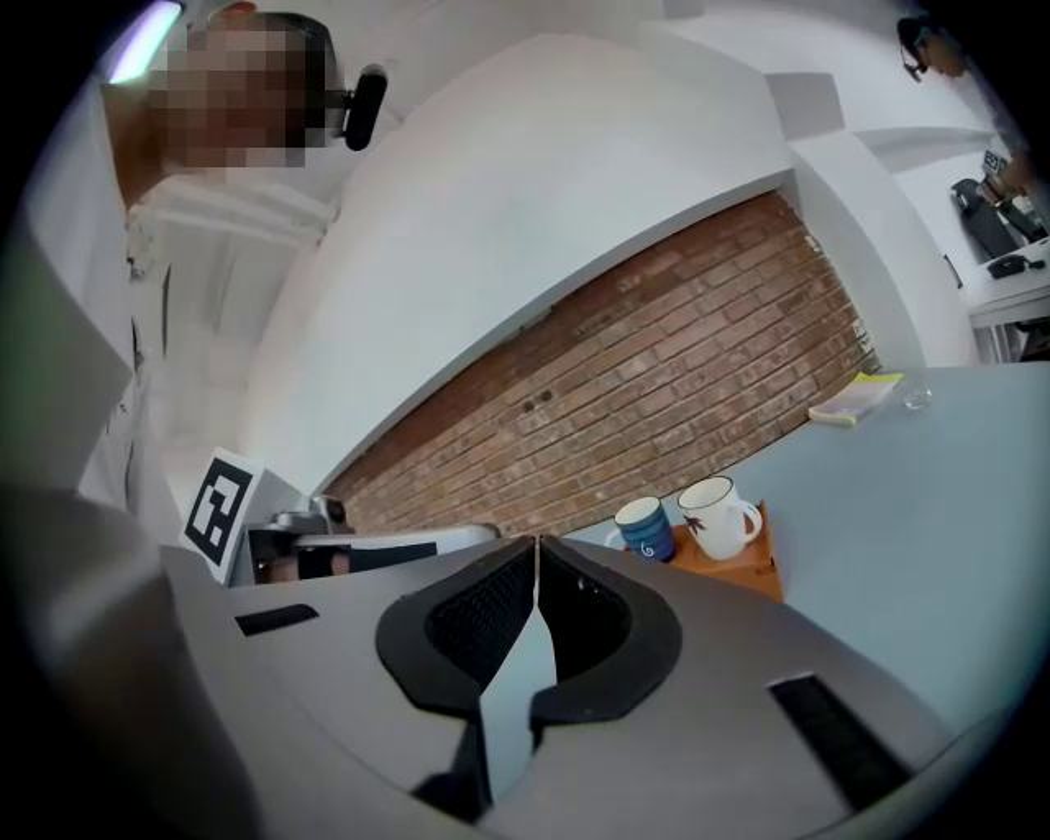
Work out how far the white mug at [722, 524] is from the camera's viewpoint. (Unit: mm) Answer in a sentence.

The white mug at [722, 524] sits about 248 millimeters away.

